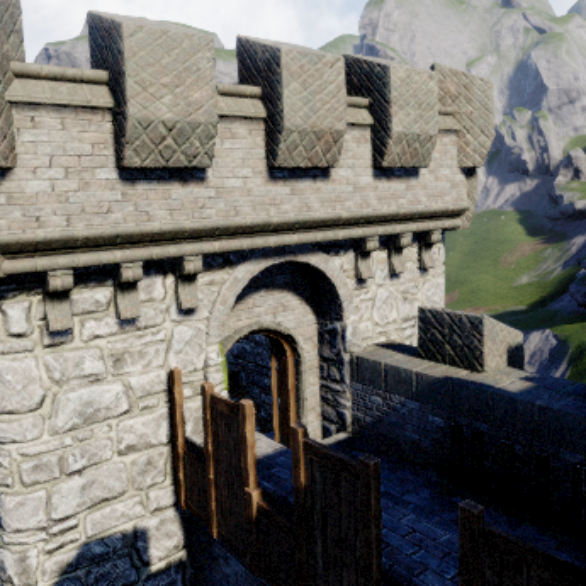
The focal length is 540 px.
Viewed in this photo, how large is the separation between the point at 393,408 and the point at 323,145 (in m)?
4.89

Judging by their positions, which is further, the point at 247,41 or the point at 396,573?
the point at 247,41

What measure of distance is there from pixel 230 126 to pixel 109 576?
7.04 metres

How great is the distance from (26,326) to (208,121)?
12.2ft

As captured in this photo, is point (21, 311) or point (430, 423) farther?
point (430, 423)

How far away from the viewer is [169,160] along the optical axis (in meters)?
7.26

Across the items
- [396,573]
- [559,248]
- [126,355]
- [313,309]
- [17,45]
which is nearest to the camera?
[396,573]

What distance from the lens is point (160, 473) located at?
8614mm

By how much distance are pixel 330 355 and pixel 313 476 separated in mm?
5358

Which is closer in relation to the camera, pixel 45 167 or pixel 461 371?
pixel 45 167

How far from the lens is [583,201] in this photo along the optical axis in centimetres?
7344

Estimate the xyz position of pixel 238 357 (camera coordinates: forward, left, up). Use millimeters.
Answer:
(16981, 1755, -1950)

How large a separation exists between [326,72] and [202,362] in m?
5.14

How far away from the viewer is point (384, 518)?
21.4ft

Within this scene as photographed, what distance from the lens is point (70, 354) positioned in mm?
7474

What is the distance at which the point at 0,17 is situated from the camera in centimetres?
594

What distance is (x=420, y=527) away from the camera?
250 inches

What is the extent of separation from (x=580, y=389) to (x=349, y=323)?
3.97 metres

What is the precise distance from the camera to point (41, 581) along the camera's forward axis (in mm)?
7585

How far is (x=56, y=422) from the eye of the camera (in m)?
7.46

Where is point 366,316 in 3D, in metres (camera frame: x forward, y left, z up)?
(11.32, -1.44, -0.44)

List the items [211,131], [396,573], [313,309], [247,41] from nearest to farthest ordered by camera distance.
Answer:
[396,573] → [211,131] → [247,41] → [313,309]

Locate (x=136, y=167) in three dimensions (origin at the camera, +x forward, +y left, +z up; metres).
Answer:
(7.04, 2.11, 1.70)
